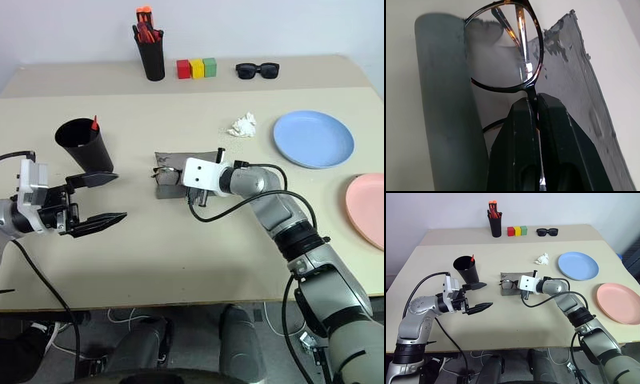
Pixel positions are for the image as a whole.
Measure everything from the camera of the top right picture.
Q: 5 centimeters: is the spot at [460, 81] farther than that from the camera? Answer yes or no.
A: yes
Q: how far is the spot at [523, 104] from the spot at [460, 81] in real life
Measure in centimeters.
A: That's roughly 3.8 centimeters.
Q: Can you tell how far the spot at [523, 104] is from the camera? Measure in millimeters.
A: It's roughly 84 millimeters from the lens.
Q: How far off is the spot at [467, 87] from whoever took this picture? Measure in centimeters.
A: Its depth is about 10.3 centimeters.
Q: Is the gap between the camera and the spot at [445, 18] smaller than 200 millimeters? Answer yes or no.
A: yes
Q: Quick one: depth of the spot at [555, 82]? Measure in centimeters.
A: That's 14.2 centimeters.
